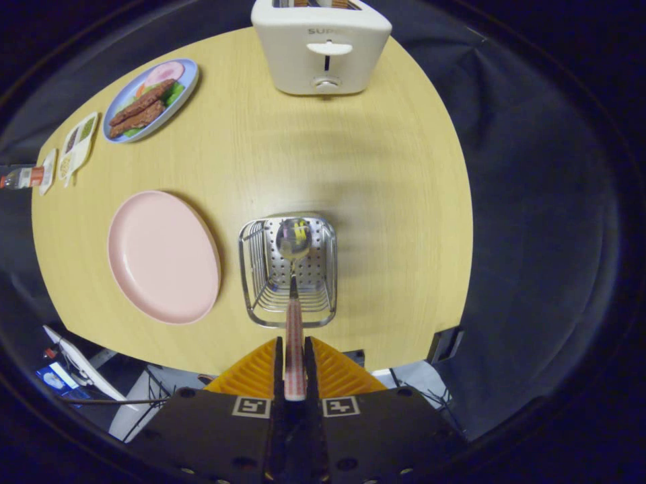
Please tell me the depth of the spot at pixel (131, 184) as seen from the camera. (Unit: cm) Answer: about 22.3 centimeters
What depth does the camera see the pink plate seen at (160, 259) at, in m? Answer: about 0.243 meters
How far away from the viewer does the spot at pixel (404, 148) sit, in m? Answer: about 0.250 meters
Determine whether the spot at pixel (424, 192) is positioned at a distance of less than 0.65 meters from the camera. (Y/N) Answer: Y
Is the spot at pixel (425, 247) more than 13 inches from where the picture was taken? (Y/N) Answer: N
